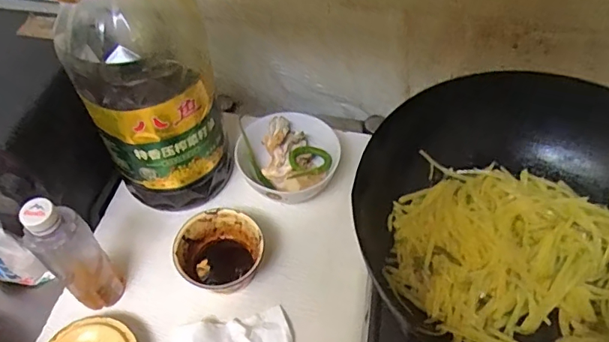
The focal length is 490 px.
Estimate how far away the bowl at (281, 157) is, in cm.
68.3
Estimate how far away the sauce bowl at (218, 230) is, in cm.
61.5
